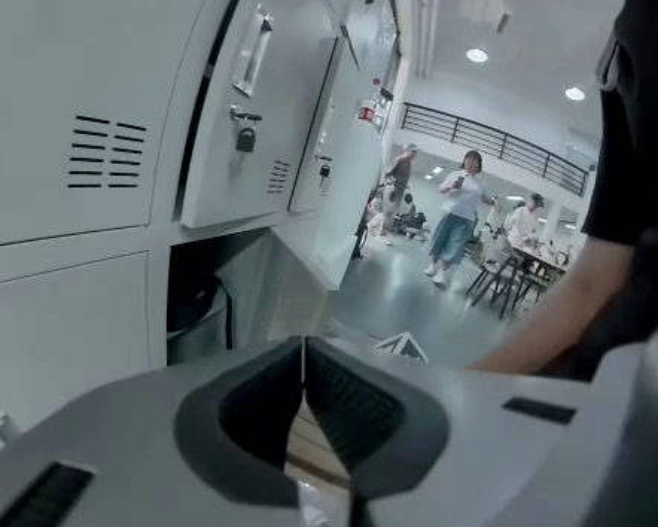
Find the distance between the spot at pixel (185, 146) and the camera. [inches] around 7.9 in
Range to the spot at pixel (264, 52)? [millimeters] around 197 mm
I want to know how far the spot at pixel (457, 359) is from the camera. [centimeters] around 158.7 cm
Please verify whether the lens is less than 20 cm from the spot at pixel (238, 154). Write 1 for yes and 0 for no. 0
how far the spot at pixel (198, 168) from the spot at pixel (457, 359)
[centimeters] around 196.1 cm
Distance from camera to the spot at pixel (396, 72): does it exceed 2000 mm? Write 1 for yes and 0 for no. 1
